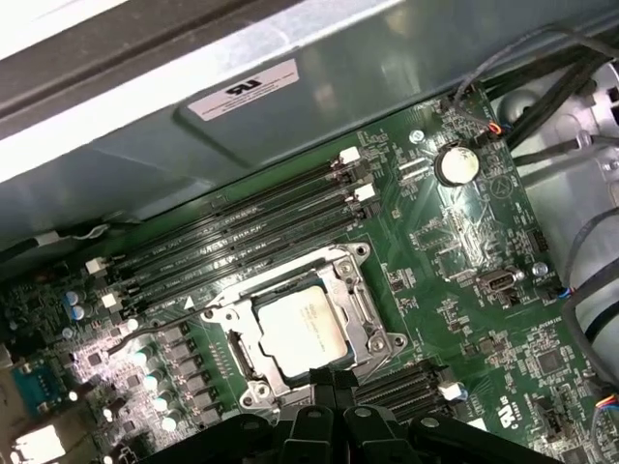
What is the distance between the camera and the cpu cover @ (343, 266) in metres? -> 0.210 m
As seen in the photo, which lies farther from the camera: the thin metal lever @ (165, 328) or the case wall @ (291, 107)? -> the thin metal lever
If I'm looking through this camera, how far away is the green motherboard @ (464, 243) in metres? -> 0.213 m
Where along the depth axis is the surface at (196, 278), counting from the camera in metres? -> 0.218 m
how far the surface at (35, 362) from the case wall @ (291, 107)
Measure in metres. -> 0.214 m
Does the surface at (35, 362) or the surface at (309, 135) sit farther from the camera? -> the surface at (35, 362)
